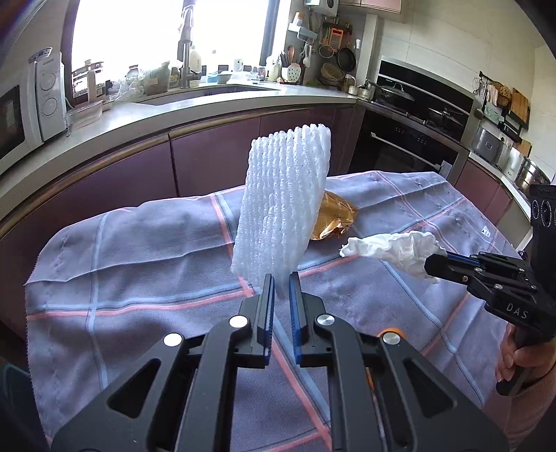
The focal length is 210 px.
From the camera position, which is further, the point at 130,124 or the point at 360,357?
the point at 130,124

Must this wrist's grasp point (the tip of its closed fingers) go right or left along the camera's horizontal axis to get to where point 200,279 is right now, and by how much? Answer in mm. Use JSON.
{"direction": "left", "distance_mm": 77}

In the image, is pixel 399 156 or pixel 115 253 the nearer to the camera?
pixel 115 253

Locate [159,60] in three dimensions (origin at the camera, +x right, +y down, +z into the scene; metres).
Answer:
(-0.517, -0.692, 0.586)

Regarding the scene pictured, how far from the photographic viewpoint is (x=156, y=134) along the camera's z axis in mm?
395

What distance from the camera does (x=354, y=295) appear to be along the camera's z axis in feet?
0.65

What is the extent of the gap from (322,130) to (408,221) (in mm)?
273

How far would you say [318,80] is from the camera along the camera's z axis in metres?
1.61

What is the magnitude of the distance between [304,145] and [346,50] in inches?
81.89

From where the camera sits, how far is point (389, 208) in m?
0.33

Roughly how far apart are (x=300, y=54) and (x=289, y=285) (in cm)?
175.5

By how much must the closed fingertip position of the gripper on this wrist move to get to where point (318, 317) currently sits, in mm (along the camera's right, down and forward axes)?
(15, 3, -50)

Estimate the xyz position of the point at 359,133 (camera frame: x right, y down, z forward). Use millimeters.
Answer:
(568, -664, 1388)

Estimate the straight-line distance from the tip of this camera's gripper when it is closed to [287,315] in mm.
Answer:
64

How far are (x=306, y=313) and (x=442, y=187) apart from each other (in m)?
0.58

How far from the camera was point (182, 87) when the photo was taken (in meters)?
0.77

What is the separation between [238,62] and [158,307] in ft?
4.34

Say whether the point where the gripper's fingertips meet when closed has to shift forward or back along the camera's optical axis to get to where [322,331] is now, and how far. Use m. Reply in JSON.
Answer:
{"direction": "back", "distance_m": 0.056}

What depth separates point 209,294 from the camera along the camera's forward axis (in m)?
0.18

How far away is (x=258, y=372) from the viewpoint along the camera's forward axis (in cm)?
13.3

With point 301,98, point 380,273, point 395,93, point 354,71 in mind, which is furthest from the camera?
point 354,71

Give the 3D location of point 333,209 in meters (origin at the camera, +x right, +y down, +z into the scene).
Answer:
(0.068, -0.019, 0.275)

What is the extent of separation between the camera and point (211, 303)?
0.17 m

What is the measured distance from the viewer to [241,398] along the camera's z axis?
114 mm

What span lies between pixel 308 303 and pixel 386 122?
5.089ft

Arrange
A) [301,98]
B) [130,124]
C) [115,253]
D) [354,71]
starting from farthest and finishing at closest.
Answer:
1. [354,71]
2. [301,98]
3. [130,124]
4. [115,253]

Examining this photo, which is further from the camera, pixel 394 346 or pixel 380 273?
pixel 380 273
